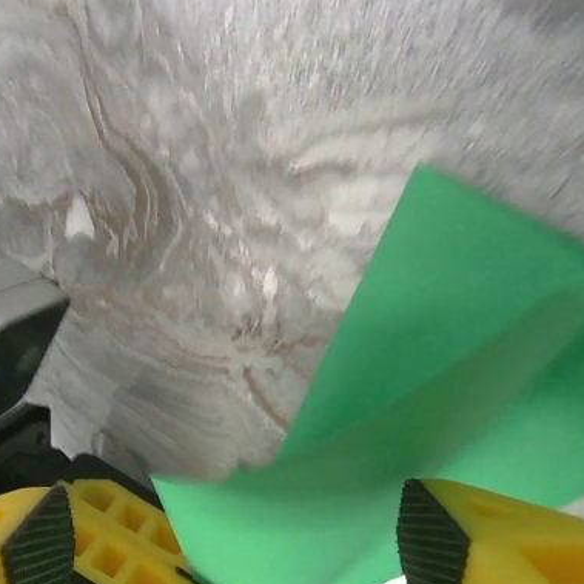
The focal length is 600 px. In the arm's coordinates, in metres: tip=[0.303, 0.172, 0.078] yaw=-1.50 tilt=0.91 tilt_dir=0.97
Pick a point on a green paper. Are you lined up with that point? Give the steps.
Green paper: at (506, 361)
Spot straight below the gripper: (417, 451)
Gap right in the picture ≈ 0.018 m
Gap up in the picture ≈ 0.020 m
Picture right, in the arm's axes = (cos(yaw), sin(yaw)) = (cos(-1.50), sin(-1.50)) = (0.071, -0.997)
Picture up, in the arm's axes = (-sin(yaw), cos(yaw)) = (0.997, 0.071)
Move = gap right × picture right + gap up × picture up = 0.018 × (0.071, -0.997) + 0.020 × (0.997, 0.071) = (0.021, -0.017) m
Target = tip + move = (0.303, 0.172) + (0.021, -0.017) = (0.324, 0.155) m
Distance to move = √(0.021² + (-0.017)²) = 0.027 m
Lined up (within 0.02 m)? 0.027 ≥ 0.02, so no
